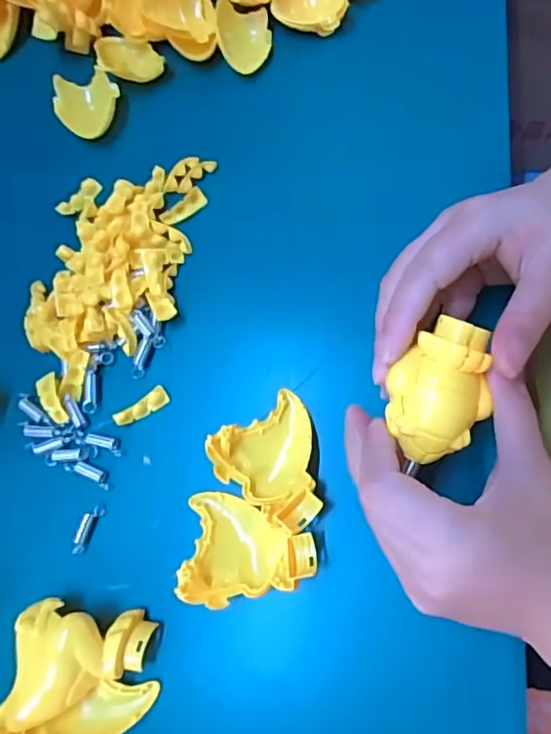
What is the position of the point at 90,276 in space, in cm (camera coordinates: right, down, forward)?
(-9.5, -5.0, 34.1)

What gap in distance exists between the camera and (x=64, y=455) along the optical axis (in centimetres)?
33.2

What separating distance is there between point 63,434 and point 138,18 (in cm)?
26.1

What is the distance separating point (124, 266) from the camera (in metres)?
0.347

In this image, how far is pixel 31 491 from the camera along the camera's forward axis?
1.112 feet

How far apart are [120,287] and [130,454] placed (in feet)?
0.314

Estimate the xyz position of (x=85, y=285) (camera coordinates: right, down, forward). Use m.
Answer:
(-0.098, -0.045, 0.342)

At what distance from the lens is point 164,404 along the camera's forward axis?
332 mm

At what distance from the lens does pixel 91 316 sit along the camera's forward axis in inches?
13.38

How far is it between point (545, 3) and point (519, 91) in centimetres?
15.5

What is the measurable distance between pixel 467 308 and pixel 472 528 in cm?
13.6

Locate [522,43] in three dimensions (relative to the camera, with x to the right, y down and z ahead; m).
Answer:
(0.378, -0.482, 0.761)

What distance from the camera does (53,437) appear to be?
336mm

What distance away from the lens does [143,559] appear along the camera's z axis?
0.318m

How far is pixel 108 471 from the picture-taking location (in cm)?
33.0

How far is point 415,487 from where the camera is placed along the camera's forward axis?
21.9cm
